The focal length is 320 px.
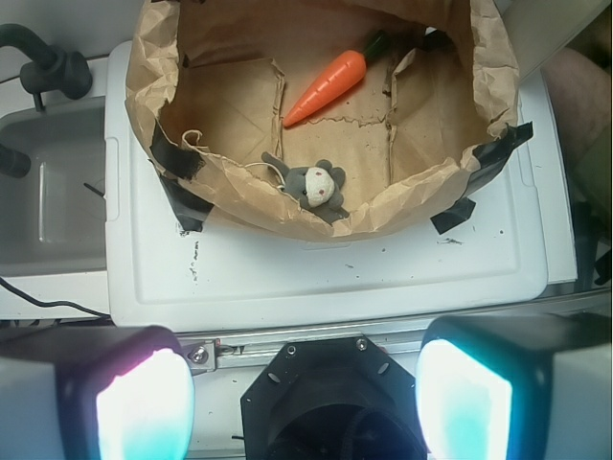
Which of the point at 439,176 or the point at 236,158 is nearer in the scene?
the point at 439,176

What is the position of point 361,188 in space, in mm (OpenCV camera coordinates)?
(66, -44, 297)

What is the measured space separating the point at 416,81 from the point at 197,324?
1.011 ft

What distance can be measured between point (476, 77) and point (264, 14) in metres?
0.190

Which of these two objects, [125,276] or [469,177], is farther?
[125,276]

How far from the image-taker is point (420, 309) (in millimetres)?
283

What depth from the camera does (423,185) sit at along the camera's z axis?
0.169 m

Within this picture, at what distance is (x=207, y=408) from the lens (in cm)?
29.0

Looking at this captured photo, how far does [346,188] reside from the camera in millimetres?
298

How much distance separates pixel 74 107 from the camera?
1.101ft

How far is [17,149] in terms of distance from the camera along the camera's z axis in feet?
1.188

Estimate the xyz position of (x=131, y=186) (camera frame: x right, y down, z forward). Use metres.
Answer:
(-0.157, -0.047, 0.305)

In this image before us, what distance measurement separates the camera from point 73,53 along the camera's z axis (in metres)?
0.305

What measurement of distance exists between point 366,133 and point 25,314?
1.332 ft

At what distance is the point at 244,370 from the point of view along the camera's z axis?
0.291 metres

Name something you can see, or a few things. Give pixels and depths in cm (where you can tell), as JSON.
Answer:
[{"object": "bag", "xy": [152, 91], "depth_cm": 18.9}, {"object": "white plastic lid", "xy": [335, 274], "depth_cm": 28.8}, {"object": "carrot", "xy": [328, 87], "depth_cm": 29.0}, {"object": "grey sink basin", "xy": [49, 191]}]

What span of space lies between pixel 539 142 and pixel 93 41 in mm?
479

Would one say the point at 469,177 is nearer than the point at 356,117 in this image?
Yes
